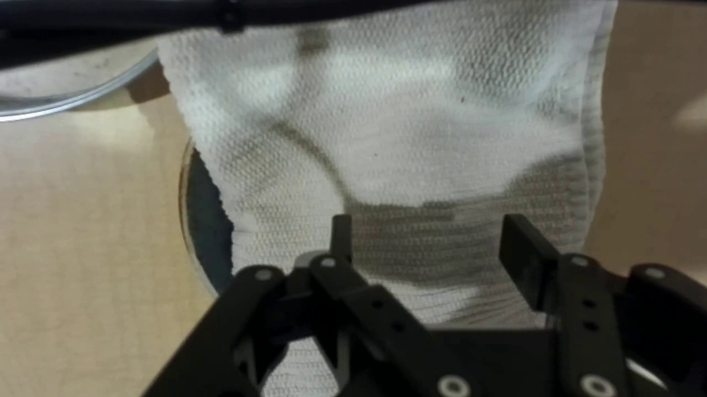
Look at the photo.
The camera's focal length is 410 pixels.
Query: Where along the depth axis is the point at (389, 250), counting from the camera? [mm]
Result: 179 mm
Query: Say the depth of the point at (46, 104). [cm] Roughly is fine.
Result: 16 cm
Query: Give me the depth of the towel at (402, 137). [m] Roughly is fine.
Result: 0.17 m
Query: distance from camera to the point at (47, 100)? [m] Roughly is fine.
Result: 0.17 m
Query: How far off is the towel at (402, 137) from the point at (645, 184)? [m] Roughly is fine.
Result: 0.19 m
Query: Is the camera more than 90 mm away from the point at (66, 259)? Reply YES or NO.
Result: YES
